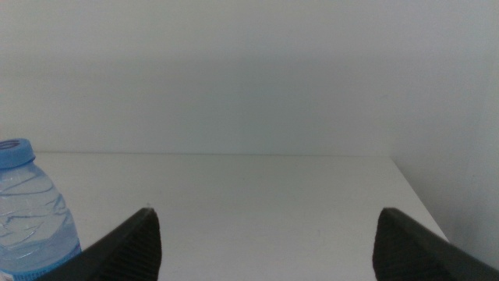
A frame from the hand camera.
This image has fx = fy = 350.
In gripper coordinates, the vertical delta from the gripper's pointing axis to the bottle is 3.7 inches down.
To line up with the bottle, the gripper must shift left.
